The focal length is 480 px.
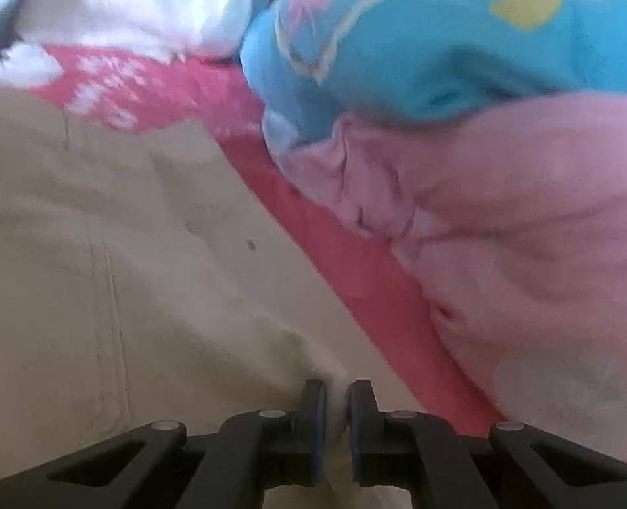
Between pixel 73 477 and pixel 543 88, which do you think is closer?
pixel 73 477

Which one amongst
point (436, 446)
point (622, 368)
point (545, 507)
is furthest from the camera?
point (622, 368)

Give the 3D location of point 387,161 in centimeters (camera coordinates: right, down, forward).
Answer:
(6.0, -7.6, 39.8)

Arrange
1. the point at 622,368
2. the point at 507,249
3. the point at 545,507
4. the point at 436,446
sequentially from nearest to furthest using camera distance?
1. the point at 545,507
2. the point at 436,446
3. the point at 622,368
4. the point at 507,249

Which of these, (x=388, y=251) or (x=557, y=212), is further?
(x=388, y=251)

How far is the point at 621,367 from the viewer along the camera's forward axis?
0.781ft

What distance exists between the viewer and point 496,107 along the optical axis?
307 millimetres

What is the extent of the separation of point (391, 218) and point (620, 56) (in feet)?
0.705

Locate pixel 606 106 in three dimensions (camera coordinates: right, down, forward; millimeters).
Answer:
(177, -93, 255)

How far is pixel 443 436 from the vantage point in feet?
0.287

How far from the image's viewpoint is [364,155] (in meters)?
0.404

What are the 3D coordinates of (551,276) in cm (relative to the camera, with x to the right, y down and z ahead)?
(15.0, 1.3, 28.9)

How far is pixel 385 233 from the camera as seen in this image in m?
0.391

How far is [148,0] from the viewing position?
0.471m

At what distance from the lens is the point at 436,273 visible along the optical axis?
0.362m

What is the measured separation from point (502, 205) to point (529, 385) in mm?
119

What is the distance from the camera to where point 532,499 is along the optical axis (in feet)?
0.213

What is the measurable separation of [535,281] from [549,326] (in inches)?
1.24

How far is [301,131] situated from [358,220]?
0.341ft

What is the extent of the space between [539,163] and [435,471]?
0.261 m

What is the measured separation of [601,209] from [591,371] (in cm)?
9.7

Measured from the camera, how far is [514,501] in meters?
0.071
